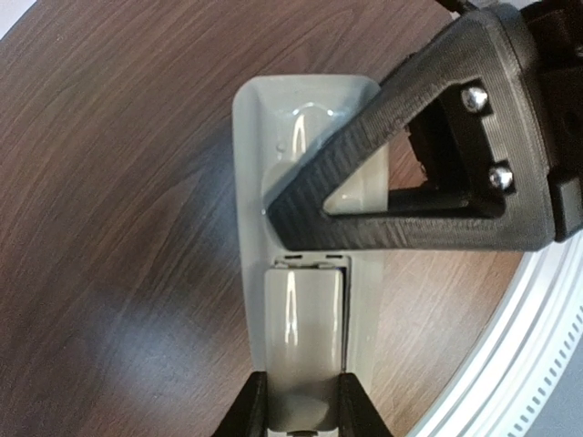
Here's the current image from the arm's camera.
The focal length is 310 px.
Question: From the camera, how far is point (106, 401) (millimeters)? Tell me briefly.
Answer: The range from the camera to point (106, 401) is 202 millimeters.

Question: Give me the range from the camera to point (547, 339). Answer in millimeters. Tell me briefly.
Answer: Point (547, 339) has a depth from the camera of 225 millimeters.

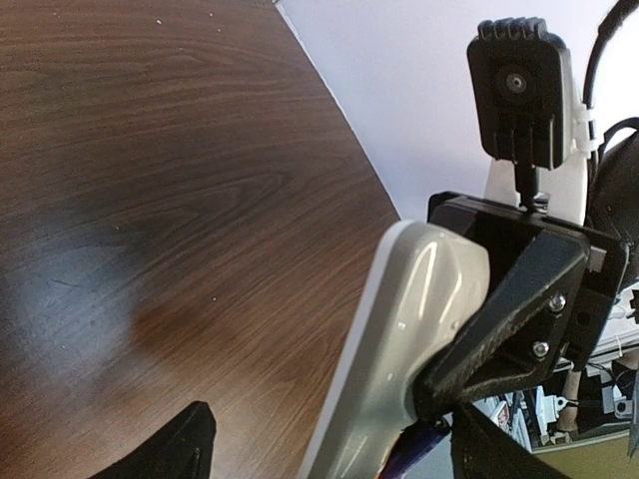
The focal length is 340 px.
Question: From the camera, how far is point (389, 334) (millimeters)? Tell me briefly.
Answer: The range from the camera to point (389, 334) is 78 millimeters.

Question: Give me the range from the camera to point (257, 235). Answer in millimeters. Tell me briefly.
Answer: Point (257, 235) has a depth from the camera of 346 millimeters.

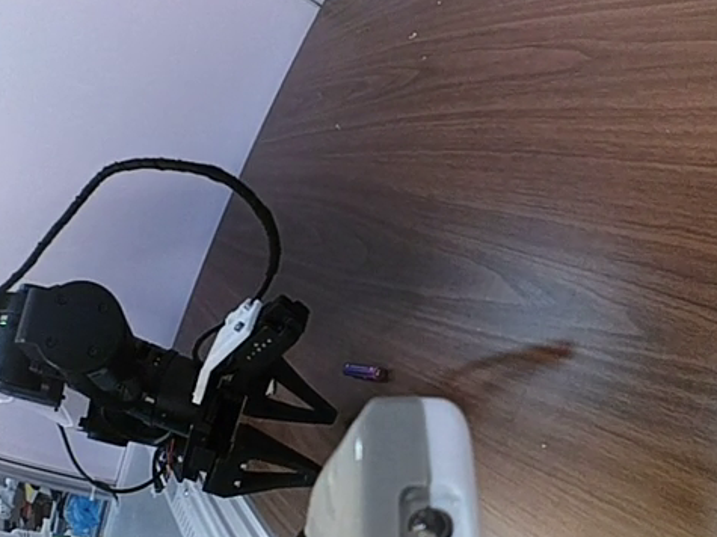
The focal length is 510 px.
Question: From the camera, how far is point (280, 429) (millimeters)? Tell me briefly.
Answer: The range from the camera to point (280, 429) is 472 millimeters.

Question: Give me the range from the camera to point (272, 320). Answer in millimeters. Tell me briefly.
Answer: Point (272, 320) has a depth from the camera of 304 millimeters.

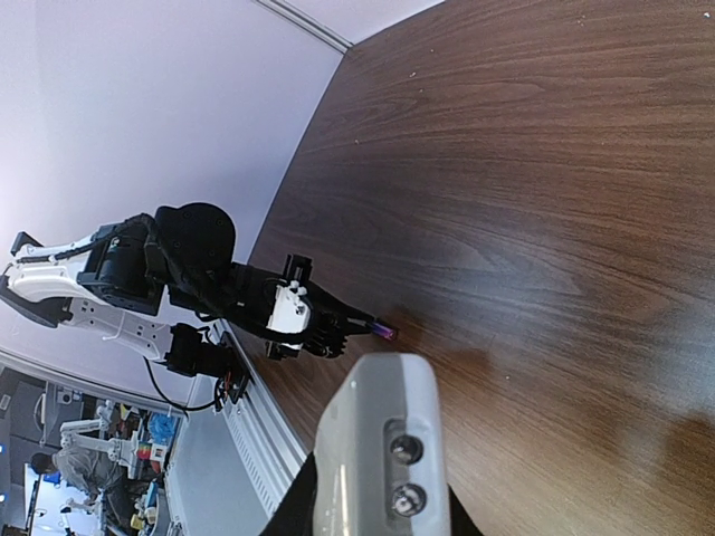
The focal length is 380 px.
Question: From the camera, how far is point (135, 346) (millimeters)? Tell me briefly.
Answer: The range from the camera to point (135, 346) is 521 millimeters.

Question: Give me the range from the camera to point (282, 261). Answer in millimeters. Tell me briefly.
Answer: Point (282, 261) has a depth from the camera of 656 millimeters.

